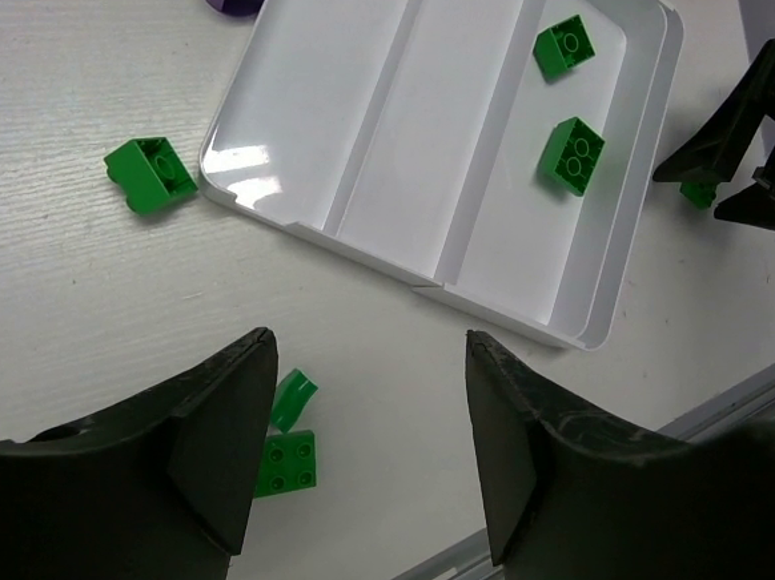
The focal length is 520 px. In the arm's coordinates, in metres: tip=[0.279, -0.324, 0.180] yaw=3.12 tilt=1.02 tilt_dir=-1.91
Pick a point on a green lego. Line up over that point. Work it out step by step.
Green lego: pixel (148, 170)
Going straight down, the gripper lands at: (246, 327)
Gap right in the image: about -0.055 m
Gap up in the image: about 0.075 m
Image right, in the arm's axes = (cos(yaw), sin(yaw)) = (cos(3.12), sin(3.12)) = (-1.000, 0.022)
Image up, in the arm's axes = (-sin(yaw), cos(yaw)) = (-0.022, -1.000)
Move = gap right * image right + gap up * image up = -0.055 * (-1.000, 0.022) + 0.075 * (-0.022, -1.000) = (0.053, -0.076) m
Target = tip + move = (0.279, -0.324) + (0.053, -0.076) = (0.332, -0.400) m
Distance to move = sqrt(0.053^2 + (-0.076)^2) = 0.093 m
Lined up already (within 0.02 m)? 0.093 >= 0.02, so no
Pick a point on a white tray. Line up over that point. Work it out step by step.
White tray: pixel (388, 117)
Going straight down, the gripper lands at: (246, 327)
Gap right in the image: about 0.084 m
Gap up in the image: about 0.133 m
Image right, in the arm's axes = (cos(yaw), sin(yaw)) = (cos(3.12), sin(3.12)) = (-1.000, 0.022)
Image up, in the arm's axes = (-sin(yaw), cos(yaw)) = (-0.022, -1.000)
Move = gap right * image right + gap up * image up = 0.084 * (-1.000, 0.022) + 0.133 * (-0.022, -1.000) = (-0.087, -0.131) m
Target = tip + move = (0.279, -0.324) + (-0.087, -0.131) = (0.192, -0.455) m
Distance to move = sqrt((-0.087)^2 + (-0.131)^2) = 0.157 m
Lined up already (within 0.02 m)? 0.157 >= 0.02, so no
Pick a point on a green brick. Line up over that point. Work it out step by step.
Green brick: pixel (562, 45)
Going straight down, the gripper lands at: (246, 327)
Gap right in the image: about 0.207 m
Gap up in the image: about 0.198 m
Image right, in the arm's axes = (cos(yaw), sin(yaw)) = (cos(3.12), sin(3.12)) = (-1.000, 0.022)
Image up, in the arm's axes = (-sin(yaw), cos(yaw)) = (-0.022, -1.000)
Move = gap right * image right + gap up * image up = 0.207 * (-1.000, 0.022) + 0.198 * (-0.022, -1.000) = (-0.211, -0.193) m
Target = tip + move = (0.279, -0.324) + (-0.211, -0.193) = (0.068, -0.517) m
Distance to move = sqrt((-0.211)^2 + (-0.193)^2) = 0.286 m
Lined up already (within 0.02 m)? 0.286 >= 0.02, so no
